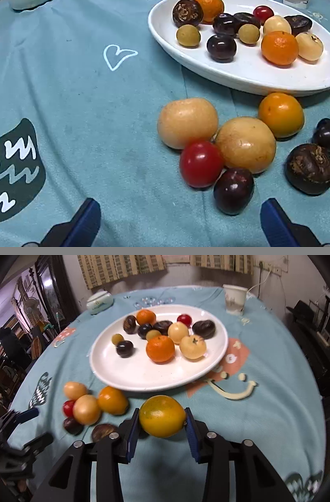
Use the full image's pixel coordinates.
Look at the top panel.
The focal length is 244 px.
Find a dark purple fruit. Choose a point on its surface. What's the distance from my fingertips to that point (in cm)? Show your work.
Where the fingertips would meet: at (179, 198), depth ≈ 13.1 cm
Dark purple fruit: at (233, 190), depth ≈ 14.6 cm
Ahead = object depth - fingertip depth = 14.6 - 13.1 = 1.5 cm
Right of the fingertips ≈ 3.4 cm
Down from the fingertips ≈ -0.1 cm
Straight-line distance = sqrt(ahead^2 + right^2 + down^2) = sqrt(1.5^2 + 3.4^2 + (-0.1)^2) = 3.7 cm
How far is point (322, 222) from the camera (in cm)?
15.1
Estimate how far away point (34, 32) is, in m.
0.315
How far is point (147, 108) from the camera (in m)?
0.216
